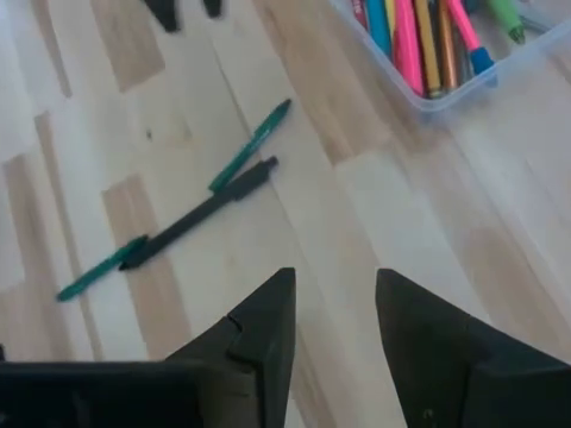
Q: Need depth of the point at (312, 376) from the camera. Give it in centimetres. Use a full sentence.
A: The camera sees the point at (312, 376) at a depth of 25 centimetres.
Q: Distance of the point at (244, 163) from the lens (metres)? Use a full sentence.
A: The depth of the point at (244, 163) is 0.29 metres.
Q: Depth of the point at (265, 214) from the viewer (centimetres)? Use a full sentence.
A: The distance from the camera to the point at (265, 214) is 28 centimetres.
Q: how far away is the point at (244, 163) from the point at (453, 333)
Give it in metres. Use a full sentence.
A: The Euclidean distance from the point at (453, 333) to the point at (244, 163) measures 0.24 metres.
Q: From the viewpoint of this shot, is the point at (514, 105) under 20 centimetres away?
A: no
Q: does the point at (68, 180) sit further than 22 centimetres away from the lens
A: yes
